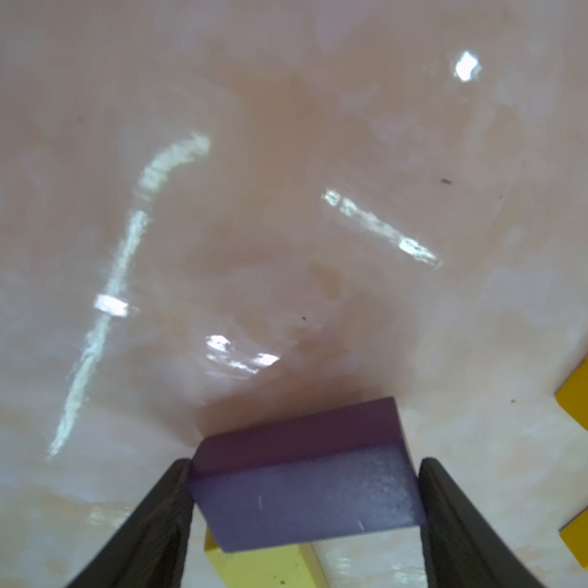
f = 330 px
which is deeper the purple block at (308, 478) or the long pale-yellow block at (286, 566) The long pale-yellow block, it's more distant.
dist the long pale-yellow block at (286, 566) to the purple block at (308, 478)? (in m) The distance is about 0.06 meters.
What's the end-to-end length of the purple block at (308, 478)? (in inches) Around 2 inches, longest side.
